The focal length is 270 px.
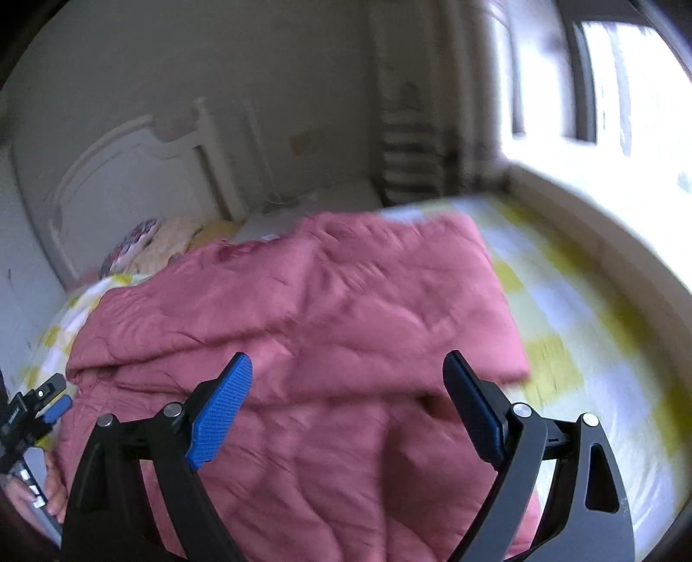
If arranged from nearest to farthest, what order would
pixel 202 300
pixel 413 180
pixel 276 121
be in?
pixel 202 300 < pixel 413 180 < pixel 276 121

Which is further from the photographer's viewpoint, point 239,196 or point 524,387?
point 239,196

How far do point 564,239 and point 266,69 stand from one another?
1096 mm

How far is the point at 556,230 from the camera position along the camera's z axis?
0.931 feet

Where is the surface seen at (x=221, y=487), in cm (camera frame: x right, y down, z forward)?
(-7.7, 12.4, 11.7)

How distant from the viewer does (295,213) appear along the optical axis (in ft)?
2.99

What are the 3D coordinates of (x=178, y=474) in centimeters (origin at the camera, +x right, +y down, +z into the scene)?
(-4.1, 4.6, 4.3)

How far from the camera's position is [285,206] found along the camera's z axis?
99.0 centimetres

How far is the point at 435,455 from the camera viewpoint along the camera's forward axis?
0.11m

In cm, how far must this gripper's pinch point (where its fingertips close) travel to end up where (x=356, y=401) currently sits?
4.2

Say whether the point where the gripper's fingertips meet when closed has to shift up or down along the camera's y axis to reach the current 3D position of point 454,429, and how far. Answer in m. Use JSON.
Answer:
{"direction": "down", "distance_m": 0.041}

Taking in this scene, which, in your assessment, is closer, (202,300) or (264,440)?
(264,440)

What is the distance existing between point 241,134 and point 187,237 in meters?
0.48

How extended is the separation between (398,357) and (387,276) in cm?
7.7

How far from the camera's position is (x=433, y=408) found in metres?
0.14

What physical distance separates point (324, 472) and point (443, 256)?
0.18m

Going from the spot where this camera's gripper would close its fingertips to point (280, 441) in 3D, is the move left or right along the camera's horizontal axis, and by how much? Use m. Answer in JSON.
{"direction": "left", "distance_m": 0.041}

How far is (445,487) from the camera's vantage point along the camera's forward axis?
0.324 ft

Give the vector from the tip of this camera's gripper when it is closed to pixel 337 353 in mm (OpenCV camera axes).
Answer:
(-6, 6, 37)

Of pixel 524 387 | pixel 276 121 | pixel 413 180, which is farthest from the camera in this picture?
pixel 276 121

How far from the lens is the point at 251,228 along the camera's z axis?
922mm

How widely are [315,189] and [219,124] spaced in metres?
0.51

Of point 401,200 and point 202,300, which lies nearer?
point 202,300

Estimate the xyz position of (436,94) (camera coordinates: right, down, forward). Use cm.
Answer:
(20.1, -42.4, 45.3)

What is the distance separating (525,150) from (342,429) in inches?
21.68

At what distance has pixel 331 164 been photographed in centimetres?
101.4

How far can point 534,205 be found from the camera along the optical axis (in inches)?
12.75
